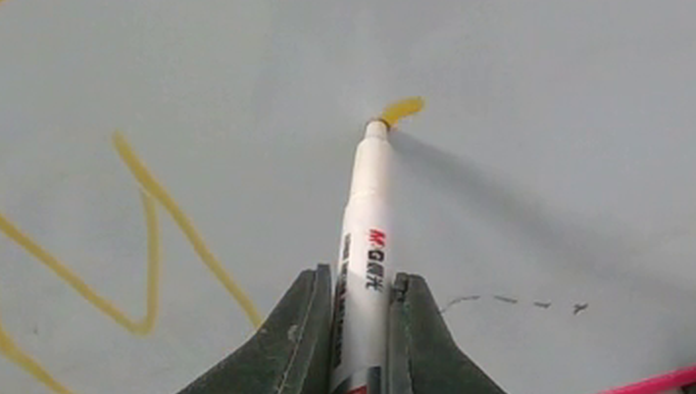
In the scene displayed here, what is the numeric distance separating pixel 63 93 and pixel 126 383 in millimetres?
89

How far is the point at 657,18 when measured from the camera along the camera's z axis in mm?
165

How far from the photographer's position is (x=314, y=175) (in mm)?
193

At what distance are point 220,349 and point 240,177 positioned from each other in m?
0.06

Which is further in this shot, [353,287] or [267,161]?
[267,161]

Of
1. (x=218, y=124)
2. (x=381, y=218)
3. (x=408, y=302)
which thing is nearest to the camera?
(x=408, y=302)

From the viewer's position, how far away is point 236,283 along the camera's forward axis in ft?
0.70

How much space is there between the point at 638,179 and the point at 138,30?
112 mm

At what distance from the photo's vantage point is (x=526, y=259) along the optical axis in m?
0.20

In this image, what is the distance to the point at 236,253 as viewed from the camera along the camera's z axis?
0.679 feet

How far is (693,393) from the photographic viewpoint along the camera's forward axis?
0.23 metres

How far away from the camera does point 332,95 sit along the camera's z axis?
18.1 cm

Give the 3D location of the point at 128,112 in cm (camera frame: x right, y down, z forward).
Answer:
(-4.7, -1.8, 18.6)

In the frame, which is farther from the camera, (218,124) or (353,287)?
(218,124)

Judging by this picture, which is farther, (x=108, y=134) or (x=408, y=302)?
(x=108, y=134)

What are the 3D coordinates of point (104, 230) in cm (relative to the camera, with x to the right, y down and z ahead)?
(-5.7, 0.8, 20.6)

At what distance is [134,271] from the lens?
0.697 feet

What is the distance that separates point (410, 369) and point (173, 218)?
0.12 meters

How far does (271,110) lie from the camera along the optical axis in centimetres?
18.4

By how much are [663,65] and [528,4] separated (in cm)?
3.1

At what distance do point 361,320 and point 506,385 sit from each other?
114mm

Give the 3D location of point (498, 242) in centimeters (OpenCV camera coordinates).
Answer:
(3.6, 1.1, 20.0)

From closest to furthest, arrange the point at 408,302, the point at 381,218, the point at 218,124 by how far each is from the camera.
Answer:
the point at 408,302 < the point at 381,218 < the point at 218,124
